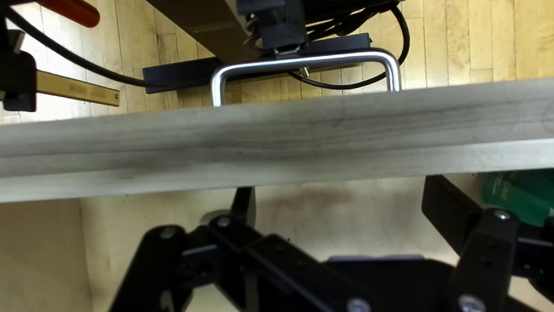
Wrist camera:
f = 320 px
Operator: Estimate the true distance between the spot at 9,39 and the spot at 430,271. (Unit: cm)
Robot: 29.3 cm
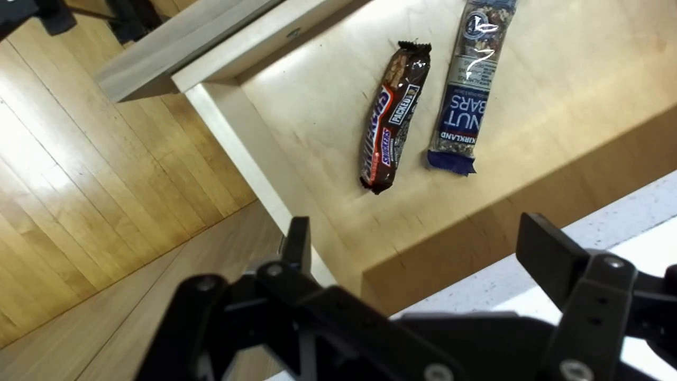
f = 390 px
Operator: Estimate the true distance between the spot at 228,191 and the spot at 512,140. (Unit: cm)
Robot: 86.4 cm
